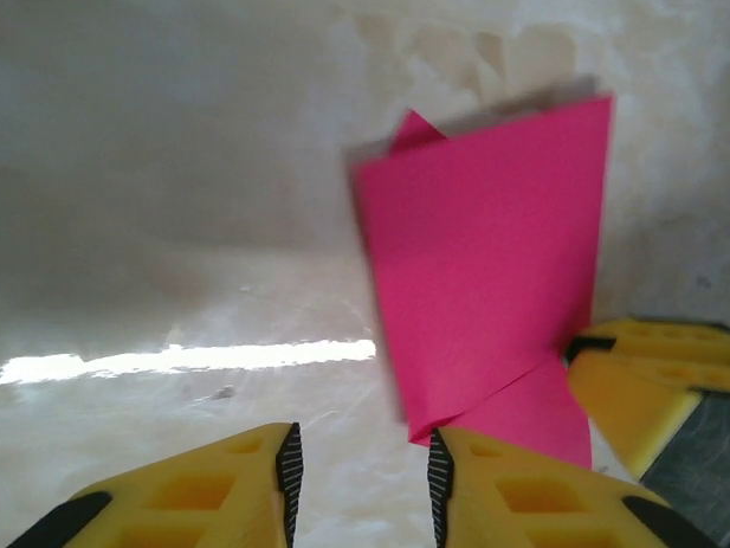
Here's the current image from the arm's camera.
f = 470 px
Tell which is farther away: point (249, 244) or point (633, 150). point (633, 150)
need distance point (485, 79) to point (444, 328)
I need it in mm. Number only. 78
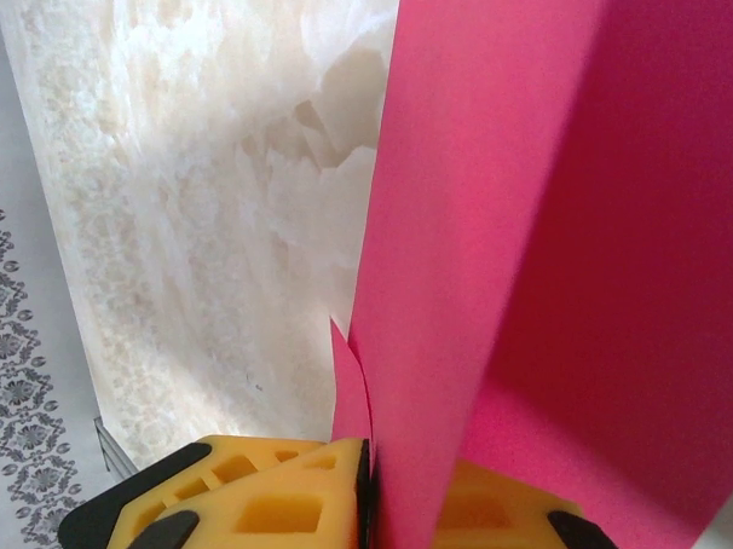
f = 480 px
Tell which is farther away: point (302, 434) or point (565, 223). point (302, 434)
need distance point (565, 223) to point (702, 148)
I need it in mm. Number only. 21
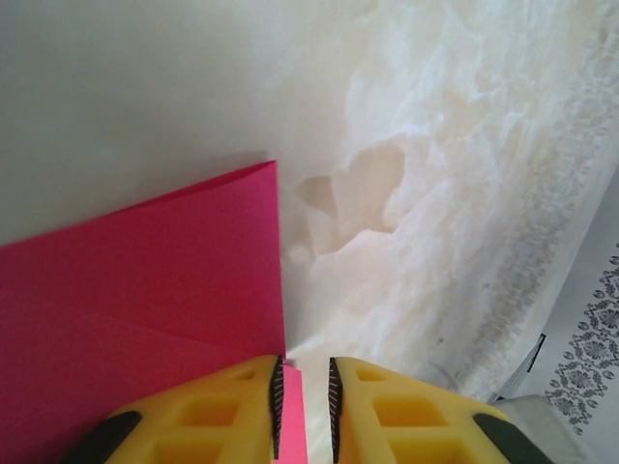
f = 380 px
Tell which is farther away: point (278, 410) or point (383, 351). point (383, 351)
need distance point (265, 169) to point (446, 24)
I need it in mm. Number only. 65
